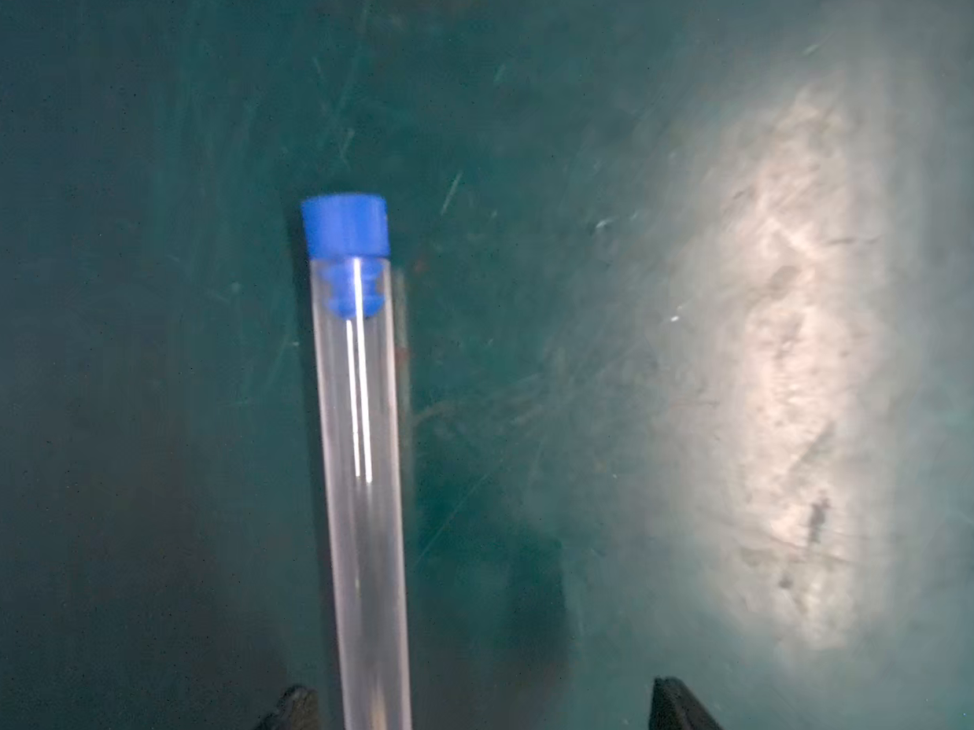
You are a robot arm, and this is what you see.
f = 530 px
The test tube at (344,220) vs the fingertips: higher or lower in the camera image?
Higher

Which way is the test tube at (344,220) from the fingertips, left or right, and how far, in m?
Left: 0.025 m

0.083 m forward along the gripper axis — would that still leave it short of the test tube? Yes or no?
No

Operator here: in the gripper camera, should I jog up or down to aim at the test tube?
Up

